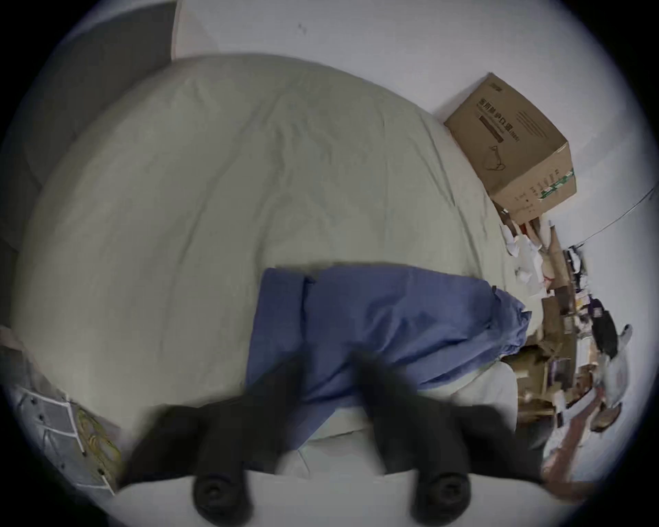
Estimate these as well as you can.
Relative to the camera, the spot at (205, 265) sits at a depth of 7.3 in.
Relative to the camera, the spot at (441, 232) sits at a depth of 14.1 in.
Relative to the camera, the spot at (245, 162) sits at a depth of 9.8 in.
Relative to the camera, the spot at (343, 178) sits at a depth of 11.9 in.
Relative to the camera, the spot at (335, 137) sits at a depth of 13.5 in.
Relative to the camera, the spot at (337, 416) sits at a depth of 7.0 in.
